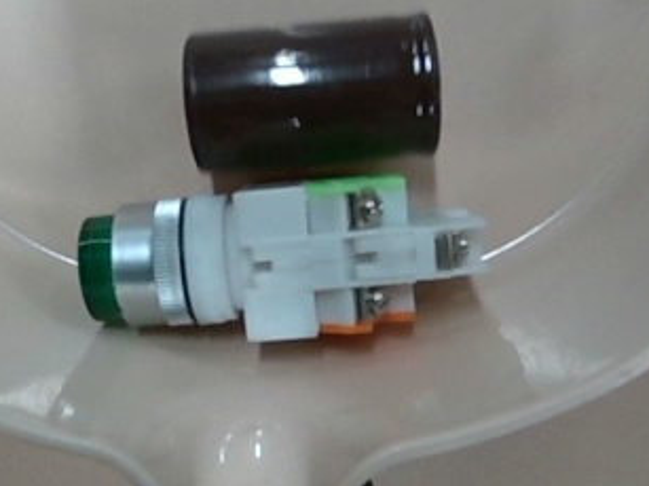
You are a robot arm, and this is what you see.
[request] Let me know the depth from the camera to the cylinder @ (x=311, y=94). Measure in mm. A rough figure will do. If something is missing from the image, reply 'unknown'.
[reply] From the lens, the cylinder @ (x=311, y=94) is about 183 mm away.
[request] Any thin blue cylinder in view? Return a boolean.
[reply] False
